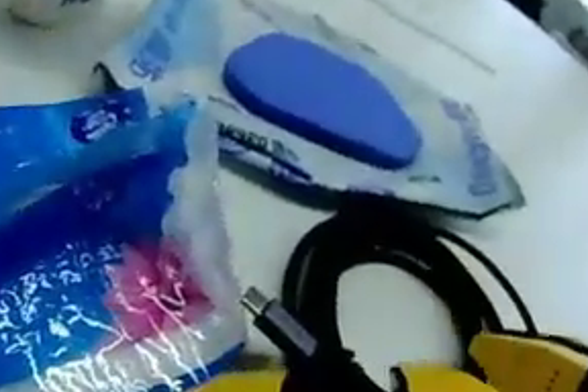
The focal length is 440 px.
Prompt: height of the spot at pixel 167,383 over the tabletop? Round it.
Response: 0 centimeters

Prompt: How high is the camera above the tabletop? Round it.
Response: 12 centimeters

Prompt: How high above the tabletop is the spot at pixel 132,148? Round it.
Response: 4 centimeters

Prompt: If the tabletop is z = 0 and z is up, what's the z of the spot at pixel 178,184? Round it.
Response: 3 centimeters

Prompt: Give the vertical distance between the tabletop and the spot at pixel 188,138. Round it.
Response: 4 centimeters

